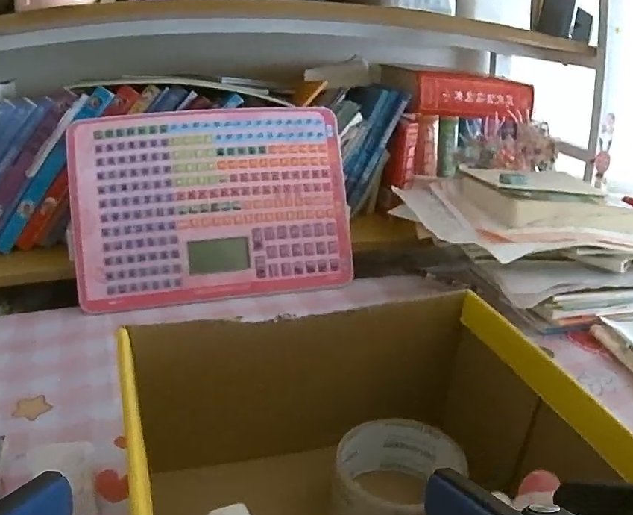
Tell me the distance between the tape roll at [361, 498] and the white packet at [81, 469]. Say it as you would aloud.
One hundred seventy-seven millimetres.
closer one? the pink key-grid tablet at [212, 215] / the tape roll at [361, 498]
The tape roll.
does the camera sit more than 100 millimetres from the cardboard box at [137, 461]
Yes.
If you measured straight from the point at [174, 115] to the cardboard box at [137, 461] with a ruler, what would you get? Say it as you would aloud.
Four hundred seventy-three millimetres.
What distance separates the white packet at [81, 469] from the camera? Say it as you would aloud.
Three hundred eleven millimetres.
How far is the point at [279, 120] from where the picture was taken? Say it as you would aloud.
Six hundred thirty-nine millimetres.
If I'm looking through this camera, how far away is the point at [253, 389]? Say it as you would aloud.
Three hundred forty-six millimetres.
